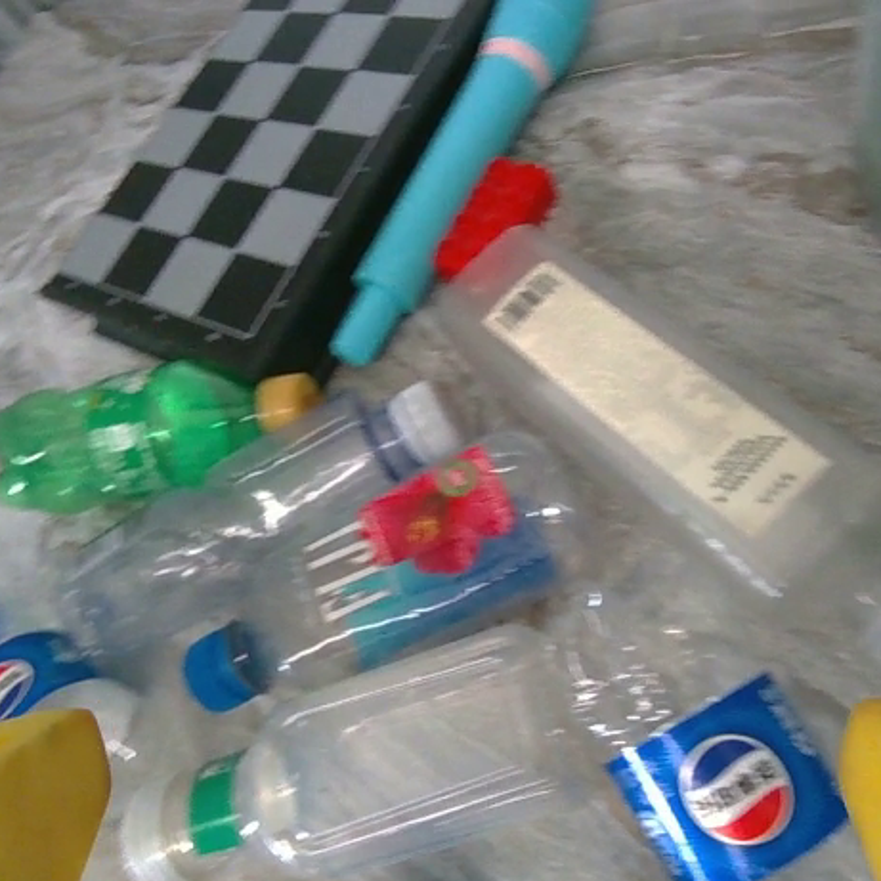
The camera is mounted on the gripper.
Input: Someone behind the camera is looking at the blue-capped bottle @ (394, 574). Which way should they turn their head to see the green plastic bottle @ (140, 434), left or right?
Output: Left
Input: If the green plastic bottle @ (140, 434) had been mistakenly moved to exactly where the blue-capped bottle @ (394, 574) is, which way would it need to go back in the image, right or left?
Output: Left
